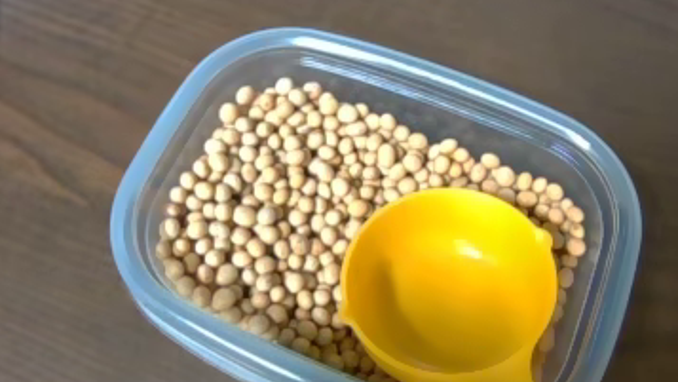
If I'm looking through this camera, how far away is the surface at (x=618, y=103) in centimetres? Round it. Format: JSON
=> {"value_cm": 30}
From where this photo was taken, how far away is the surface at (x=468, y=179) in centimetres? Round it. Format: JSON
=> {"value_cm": 23}
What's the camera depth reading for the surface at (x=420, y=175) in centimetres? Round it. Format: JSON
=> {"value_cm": 23}
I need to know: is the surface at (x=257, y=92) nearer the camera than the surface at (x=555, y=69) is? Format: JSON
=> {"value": true}
